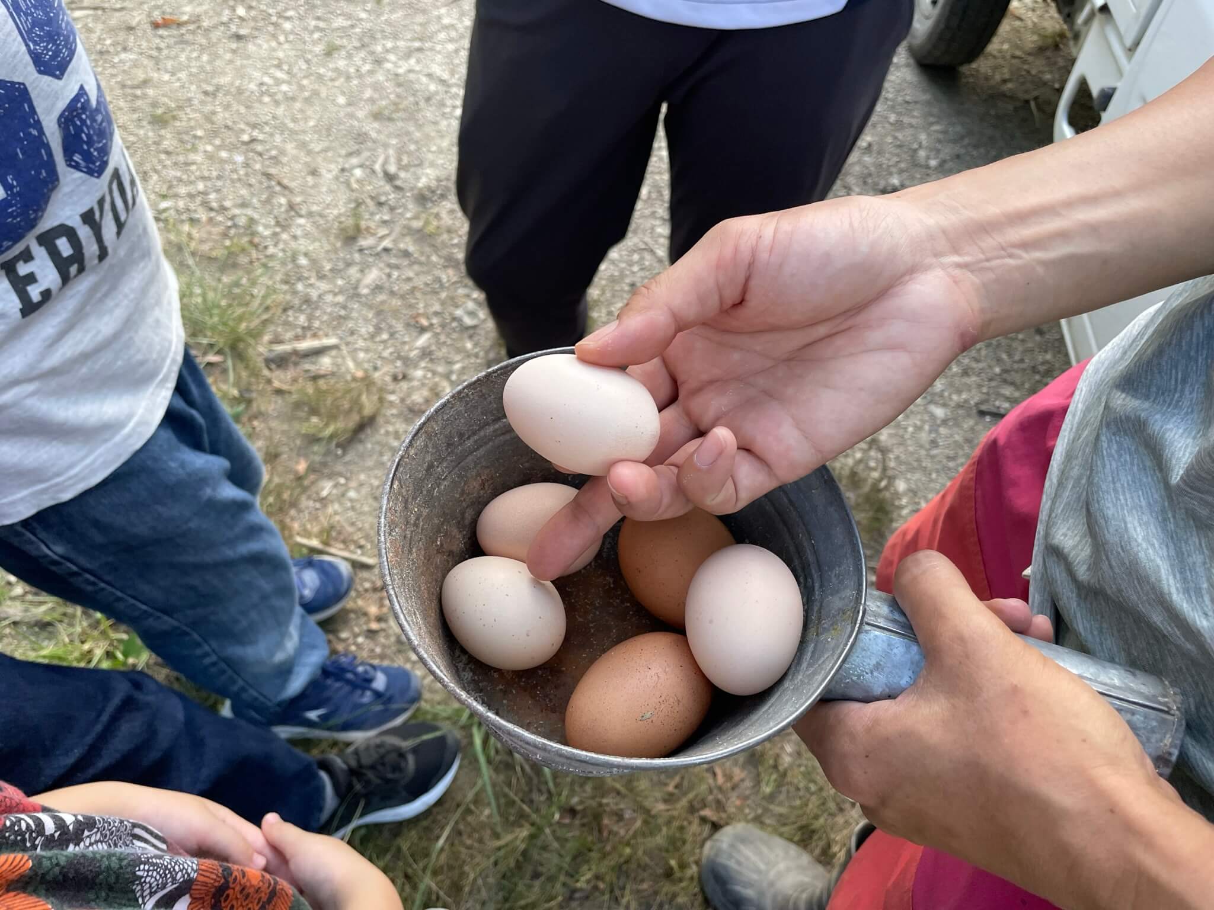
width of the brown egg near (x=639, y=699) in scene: 0.04 m.
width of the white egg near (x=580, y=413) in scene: 0.04 m.
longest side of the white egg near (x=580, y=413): 0.06 m.
